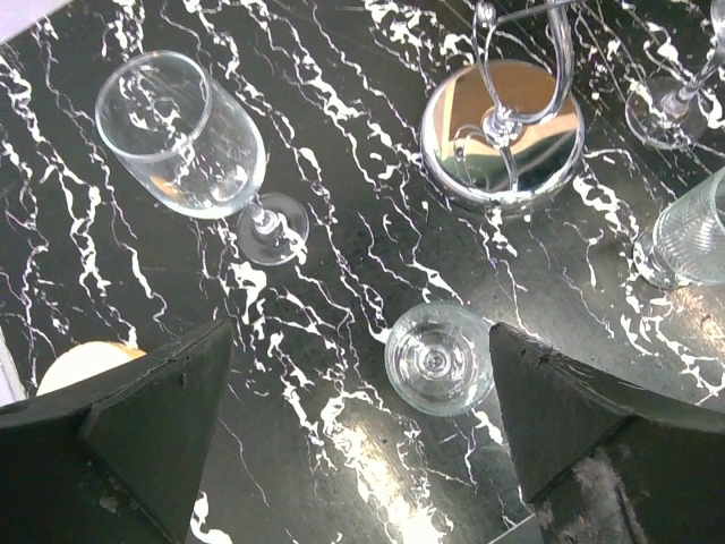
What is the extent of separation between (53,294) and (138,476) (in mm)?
431

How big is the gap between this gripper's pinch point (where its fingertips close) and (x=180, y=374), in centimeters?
6.0

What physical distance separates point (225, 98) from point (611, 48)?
375 mm

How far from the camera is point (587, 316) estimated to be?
0.366 m

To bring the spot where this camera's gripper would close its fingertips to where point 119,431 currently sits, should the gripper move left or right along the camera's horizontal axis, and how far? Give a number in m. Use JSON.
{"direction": "left", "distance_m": 0.043}

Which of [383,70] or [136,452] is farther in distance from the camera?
[383,70]

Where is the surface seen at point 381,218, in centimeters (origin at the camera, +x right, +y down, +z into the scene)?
(1.6, -5.3, 40.7)

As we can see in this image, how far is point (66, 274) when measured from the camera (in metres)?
0.433

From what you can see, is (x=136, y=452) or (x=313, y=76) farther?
(x=313, y=76)

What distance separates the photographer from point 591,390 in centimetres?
8.8

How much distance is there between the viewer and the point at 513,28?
433mm

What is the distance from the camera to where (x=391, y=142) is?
42.2 centimetres

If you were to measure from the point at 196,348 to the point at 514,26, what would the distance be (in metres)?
0.457

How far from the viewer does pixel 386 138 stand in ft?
1.389

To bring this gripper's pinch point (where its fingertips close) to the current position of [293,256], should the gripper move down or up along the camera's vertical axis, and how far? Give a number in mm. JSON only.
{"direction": "up", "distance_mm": 37}

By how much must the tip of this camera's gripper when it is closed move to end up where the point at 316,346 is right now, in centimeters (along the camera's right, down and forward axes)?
(-4.0, 4.2, 23.8)

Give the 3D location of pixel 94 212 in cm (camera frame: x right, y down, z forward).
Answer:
(-27.4, -6.5, 44.5)

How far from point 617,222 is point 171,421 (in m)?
0.392

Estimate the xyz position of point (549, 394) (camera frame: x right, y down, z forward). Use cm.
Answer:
(4.3, 2.7, 10.1)

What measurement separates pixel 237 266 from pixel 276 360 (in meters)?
0.096

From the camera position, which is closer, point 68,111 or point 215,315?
point 215,315

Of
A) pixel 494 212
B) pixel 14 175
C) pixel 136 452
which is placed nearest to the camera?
pixel 136 452

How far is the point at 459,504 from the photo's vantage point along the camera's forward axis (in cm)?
34.7

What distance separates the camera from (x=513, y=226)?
1.280ft

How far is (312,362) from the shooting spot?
1.263 feet

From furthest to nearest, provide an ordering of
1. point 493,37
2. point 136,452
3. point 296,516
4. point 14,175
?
point 14,175 → point 493,37 → point 296,516 → point 136,452

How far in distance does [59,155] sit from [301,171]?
0.269 meters
